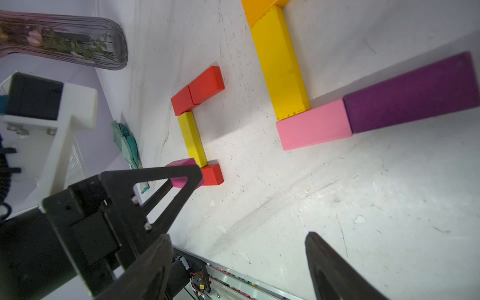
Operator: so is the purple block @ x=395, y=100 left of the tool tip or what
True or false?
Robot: false
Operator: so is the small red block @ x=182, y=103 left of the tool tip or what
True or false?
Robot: true
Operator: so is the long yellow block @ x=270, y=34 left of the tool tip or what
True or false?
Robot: false
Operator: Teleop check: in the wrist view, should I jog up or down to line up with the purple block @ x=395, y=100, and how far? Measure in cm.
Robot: Looking through the wrist camera, the vertical separation between the gripper's forward line and the purple block @ x=395, y=100 is 6.4cm up.
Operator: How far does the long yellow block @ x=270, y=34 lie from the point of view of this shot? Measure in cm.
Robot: The distance from the camera to the long yellow block @ x=270, y=34 is 15.3cm.
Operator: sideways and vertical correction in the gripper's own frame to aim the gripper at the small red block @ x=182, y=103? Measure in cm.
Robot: The alignment correction needed for the small red block @ x=182, y=103 in the end effector's frame is 9.1cm left and 2.4cm up.
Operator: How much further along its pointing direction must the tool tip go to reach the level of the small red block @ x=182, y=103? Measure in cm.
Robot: The along-axis distance from the fingertips to the small red block @ x=182, y=103 works out to 21.1cm.
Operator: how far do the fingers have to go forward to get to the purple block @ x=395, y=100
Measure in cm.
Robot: Depth-wise, along the approach, the purple block @ x=395, y=100 lies in front of the fingers by 4.9cm.
